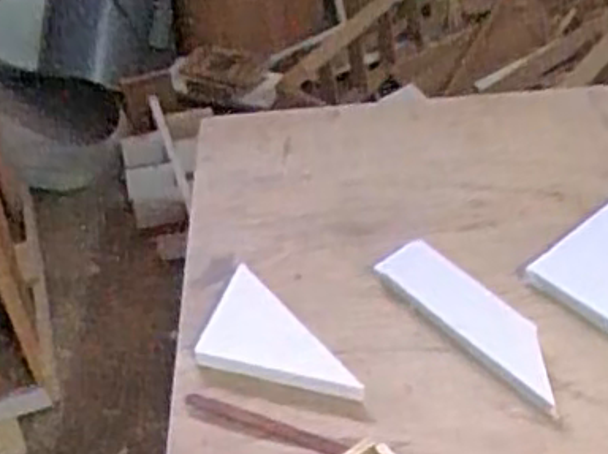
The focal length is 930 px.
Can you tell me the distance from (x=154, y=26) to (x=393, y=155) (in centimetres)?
153.6

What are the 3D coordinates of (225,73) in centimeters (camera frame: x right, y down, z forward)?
(-18.6, -36.5, 220.0)

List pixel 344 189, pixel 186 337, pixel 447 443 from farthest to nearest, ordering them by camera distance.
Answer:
pixel 344 189 → pixel 186 337 → pixel 447 443

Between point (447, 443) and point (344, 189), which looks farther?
point (344, 189)

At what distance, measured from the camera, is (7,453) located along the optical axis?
1.679 meters

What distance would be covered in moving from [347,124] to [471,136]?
13.8cm

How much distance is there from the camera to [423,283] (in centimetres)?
83.5

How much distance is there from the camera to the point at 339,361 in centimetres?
79.0

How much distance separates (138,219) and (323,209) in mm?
1204

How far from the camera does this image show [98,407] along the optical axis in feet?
5.630

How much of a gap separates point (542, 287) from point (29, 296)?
130.7 centimetres

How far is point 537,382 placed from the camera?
75.4 centimetres

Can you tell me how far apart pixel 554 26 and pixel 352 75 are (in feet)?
1.584

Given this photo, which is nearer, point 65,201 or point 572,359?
point 572,359

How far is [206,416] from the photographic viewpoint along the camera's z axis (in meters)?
0.781

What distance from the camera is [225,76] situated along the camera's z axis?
220.5cm

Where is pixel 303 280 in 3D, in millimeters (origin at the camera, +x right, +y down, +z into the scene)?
(-1, 52, 894)

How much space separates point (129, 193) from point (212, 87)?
35.3 centimetres

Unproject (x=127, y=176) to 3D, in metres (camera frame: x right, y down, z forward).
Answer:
(-0.387, -0.111, 2.041)

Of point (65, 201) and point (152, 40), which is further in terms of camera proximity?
point (152, 40)

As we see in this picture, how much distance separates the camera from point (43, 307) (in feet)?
6.167

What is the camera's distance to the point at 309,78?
219.5 cm

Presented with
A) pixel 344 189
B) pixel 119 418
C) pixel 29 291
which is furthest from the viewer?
pixel 29 291
